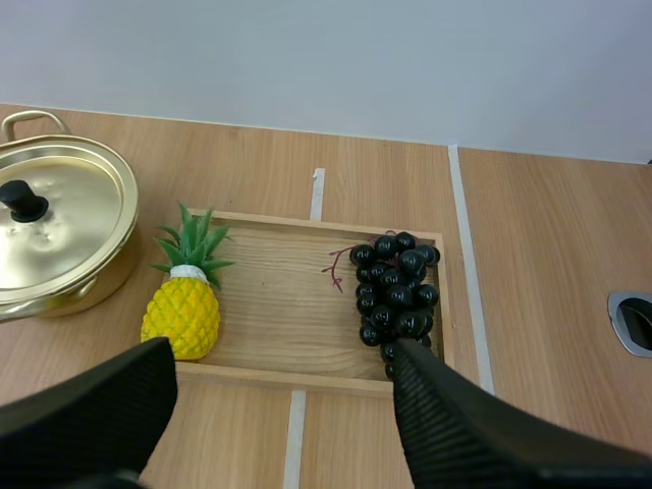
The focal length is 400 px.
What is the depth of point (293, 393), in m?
0.34
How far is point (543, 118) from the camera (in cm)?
45.7
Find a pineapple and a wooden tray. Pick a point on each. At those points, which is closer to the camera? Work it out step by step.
Pineapple: at (181, 315), depth ~ 29.7 cm
Wooden tray: at (290, 318), depth ~ 36.2 cm
Comparison: 29.7 < 36.2
Answer: pineapple
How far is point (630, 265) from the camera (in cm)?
42.3
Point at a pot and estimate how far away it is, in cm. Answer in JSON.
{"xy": [68, 188], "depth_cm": 33.9}
